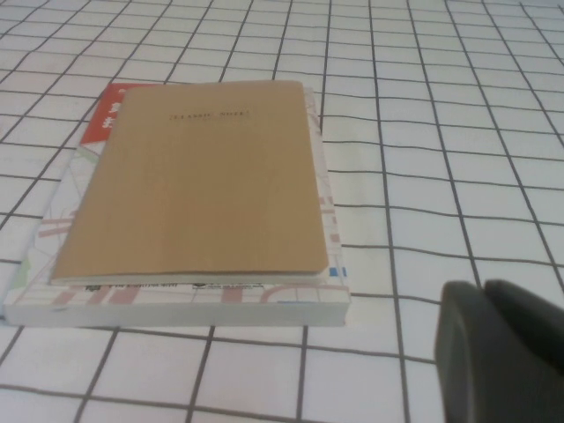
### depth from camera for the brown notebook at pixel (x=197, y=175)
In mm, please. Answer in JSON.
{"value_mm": 329}

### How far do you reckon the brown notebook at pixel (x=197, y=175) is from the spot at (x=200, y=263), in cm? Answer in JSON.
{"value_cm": 7.7}

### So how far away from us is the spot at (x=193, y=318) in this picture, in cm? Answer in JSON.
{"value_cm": 27.1}

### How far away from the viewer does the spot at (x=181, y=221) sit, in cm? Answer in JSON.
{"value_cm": 29.7}

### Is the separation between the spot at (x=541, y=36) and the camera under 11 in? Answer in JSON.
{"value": false}

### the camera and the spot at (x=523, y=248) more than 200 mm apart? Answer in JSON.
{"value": true}

